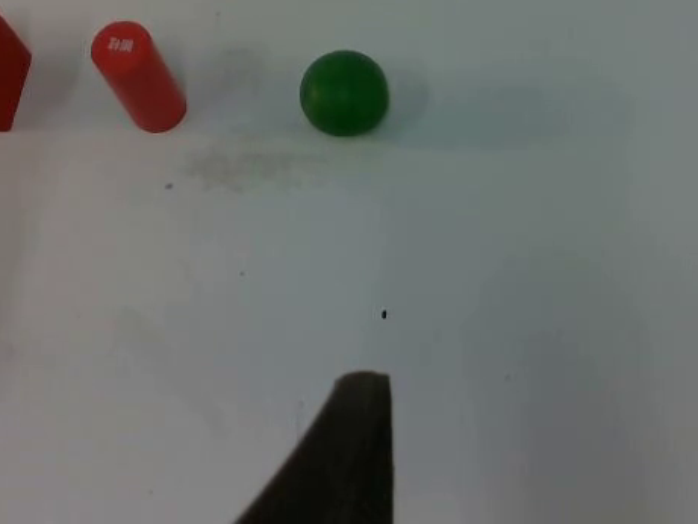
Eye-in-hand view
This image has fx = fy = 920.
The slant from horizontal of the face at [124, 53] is 9°.
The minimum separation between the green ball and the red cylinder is 6 centimeters.
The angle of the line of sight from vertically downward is 24°.
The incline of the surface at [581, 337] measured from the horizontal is 0°.
